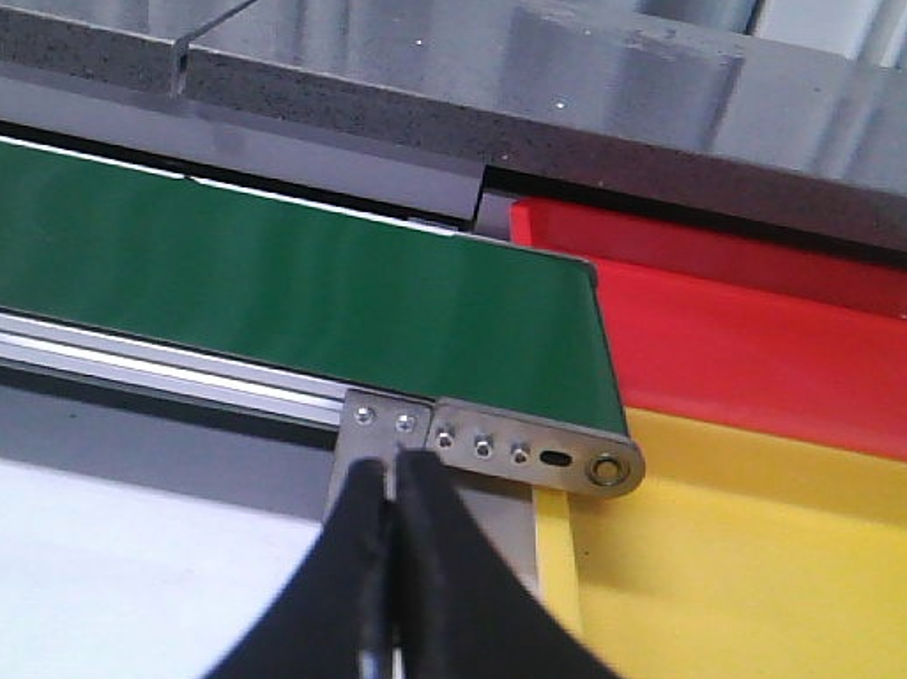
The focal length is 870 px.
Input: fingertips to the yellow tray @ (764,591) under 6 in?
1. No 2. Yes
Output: 1
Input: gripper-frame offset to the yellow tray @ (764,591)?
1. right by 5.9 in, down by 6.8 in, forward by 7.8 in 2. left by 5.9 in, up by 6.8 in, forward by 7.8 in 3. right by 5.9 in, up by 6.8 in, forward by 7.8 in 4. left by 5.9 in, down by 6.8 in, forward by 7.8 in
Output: 1
